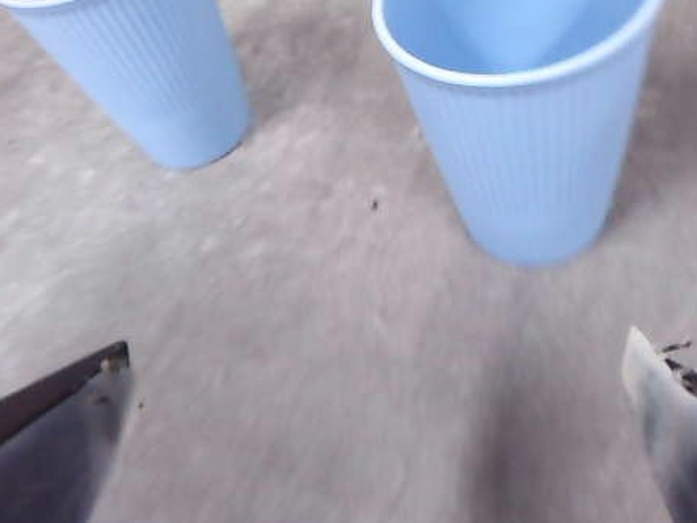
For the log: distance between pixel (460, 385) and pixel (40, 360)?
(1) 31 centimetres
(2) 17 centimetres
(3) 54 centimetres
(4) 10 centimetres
2

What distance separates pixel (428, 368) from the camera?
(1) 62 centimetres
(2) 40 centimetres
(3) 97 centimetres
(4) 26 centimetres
4

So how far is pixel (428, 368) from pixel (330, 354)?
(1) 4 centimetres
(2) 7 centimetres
1

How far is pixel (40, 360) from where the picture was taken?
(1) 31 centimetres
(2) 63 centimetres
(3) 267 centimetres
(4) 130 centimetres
1

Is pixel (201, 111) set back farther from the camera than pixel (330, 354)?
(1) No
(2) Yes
2

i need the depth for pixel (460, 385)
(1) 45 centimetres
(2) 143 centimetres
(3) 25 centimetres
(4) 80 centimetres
3

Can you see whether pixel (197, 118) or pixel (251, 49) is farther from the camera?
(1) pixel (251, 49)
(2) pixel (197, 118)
1

